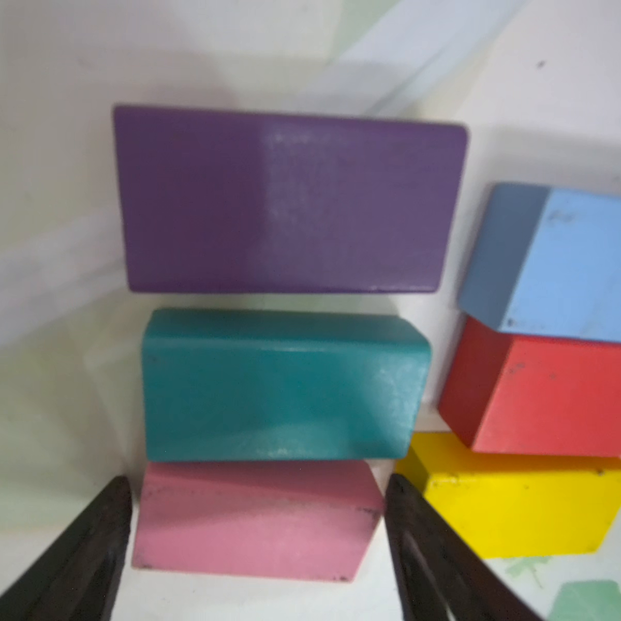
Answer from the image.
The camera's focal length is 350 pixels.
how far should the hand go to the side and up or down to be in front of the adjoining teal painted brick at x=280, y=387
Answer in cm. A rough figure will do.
0 cm right, then 4 cm up

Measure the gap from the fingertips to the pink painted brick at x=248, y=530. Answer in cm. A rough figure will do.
1 cm

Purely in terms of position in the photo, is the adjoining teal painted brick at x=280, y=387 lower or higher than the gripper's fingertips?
higher

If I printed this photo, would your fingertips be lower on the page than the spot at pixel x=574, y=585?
no

